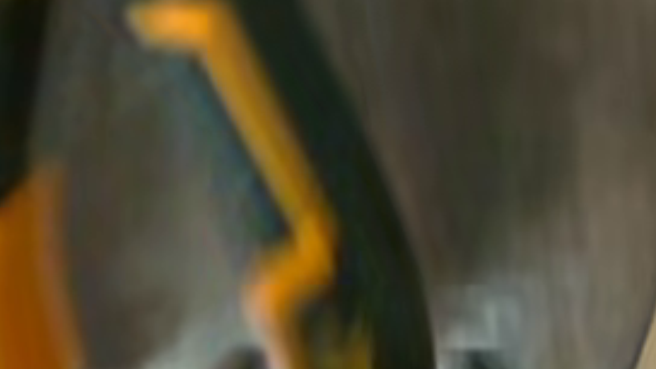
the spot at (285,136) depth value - 8.6 cm
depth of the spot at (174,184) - 11.0 cm
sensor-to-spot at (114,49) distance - 10.1 cm
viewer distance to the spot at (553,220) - 11.3 cm
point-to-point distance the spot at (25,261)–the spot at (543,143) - 7.1 cm
